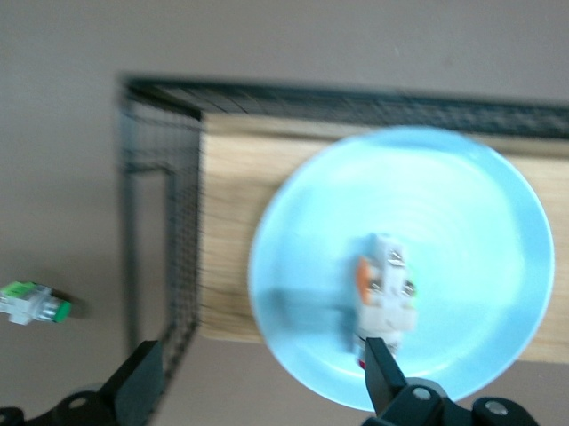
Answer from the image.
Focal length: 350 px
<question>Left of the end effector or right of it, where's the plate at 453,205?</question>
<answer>right</answer>
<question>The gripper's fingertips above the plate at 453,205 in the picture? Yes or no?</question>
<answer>no</answer>
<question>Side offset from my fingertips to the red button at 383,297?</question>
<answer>right 6.4cm</answer>
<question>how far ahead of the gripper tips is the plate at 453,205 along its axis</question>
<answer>5.9cm</answer>
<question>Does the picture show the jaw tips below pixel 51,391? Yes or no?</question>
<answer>no</answer>
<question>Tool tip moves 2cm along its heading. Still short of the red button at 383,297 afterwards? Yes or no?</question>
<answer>yes</answer>
